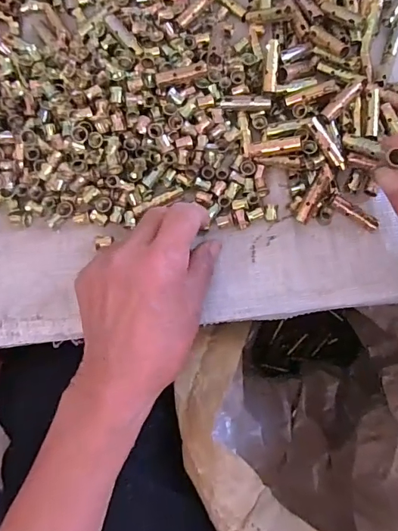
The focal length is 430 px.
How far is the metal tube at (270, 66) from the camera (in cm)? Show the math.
Edge pixels: (273, 38), (269, 93)
Real size ≈ 4.3 cm
Size in pixels = √((273 - 269)² + (93 - 38)²) = 55 px
Distance = focal length × real size / size in pixels = 430 × 4.3 / 55 = 33.6 cm
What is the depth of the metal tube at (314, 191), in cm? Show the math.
Edge pixels: (331, 168), (299, 222)
Real size ≈ 4.7 cm
Size in pixels = √((331 - 299)² + (222 - 168)²) = 63 px
Distance = focal length × real size / size in pixels = 430 × 4.7 / 63 = 32.1 cm
